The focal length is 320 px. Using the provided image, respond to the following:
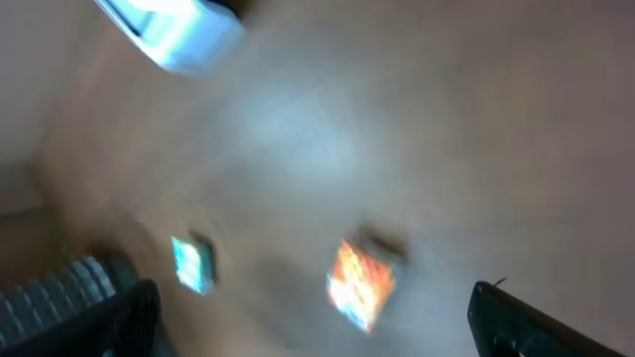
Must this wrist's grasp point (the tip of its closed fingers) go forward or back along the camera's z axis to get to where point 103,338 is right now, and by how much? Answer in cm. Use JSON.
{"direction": "back", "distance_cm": 2.5}

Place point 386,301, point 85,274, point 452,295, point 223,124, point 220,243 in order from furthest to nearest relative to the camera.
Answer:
point 85,274 > point 220,243 > point 223,124 > point 386,301 > point 452,295

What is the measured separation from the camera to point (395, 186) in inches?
10.84

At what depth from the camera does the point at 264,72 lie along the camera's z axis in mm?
314

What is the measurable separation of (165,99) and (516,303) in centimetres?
43.4

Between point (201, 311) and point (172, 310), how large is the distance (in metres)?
0.101

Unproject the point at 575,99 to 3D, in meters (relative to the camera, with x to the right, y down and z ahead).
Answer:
(0.159, -0.047, 0.193)

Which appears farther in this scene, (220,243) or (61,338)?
(220,243)

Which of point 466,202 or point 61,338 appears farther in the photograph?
point 466,202

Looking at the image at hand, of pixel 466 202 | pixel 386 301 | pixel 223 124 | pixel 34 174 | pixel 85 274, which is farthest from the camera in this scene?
pixel 34 174

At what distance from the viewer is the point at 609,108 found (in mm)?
187

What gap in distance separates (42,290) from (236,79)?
20.11 inches

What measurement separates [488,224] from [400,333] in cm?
15.1

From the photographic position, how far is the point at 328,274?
349 millimetres

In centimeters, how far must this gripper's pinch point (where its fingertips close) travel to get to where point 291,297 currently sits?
32.3

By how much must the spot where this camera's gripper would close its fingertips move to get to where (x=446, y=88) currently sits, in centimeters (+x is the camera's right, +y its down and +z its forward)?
(9.5, -9.9, 13.6)

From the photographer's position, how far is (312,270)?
0.361 metres

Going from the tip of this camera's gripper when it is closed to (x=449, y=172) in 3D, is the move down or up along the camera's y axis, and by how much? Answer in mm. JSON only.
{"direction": "up", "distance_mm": 39}

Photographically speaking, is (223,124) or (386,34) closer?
(386,34)

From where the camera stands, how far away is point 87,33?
1.538 feet

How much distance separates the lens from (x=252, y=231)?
397 millimetres

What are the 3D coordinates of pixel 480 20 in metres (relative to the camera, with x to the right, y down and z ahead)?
(0.108, -0.102, 0.208)

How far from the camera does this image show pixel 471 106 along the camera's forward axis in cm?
22.5

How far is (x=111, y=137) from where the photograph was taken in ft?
1.710

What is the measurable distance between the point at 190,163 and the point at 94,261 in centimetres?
35.0

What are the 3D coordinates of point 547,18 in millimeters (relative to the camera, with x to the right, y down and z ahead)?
(138, -95, 189)

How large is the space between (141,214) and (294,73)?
1.323 feet
